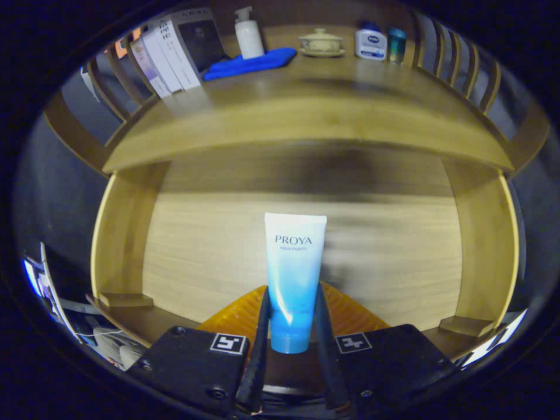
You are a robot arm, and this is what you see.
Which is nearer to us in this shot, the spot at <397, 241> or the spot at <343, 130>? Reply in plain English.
Should be the spot at <343, 130>.
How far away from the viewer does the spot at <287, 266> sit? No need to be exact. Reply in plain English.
Close to 5 in.
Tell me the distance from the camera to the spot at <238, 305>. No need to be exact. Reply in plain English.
I'd say 4 in.
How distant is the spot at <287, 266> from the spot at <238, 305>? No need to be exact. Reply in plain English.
Around 2 in, point to point.
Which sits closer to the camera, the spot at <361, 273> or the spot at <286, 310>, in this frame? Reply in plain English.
Should be the spot at <286, 310>.
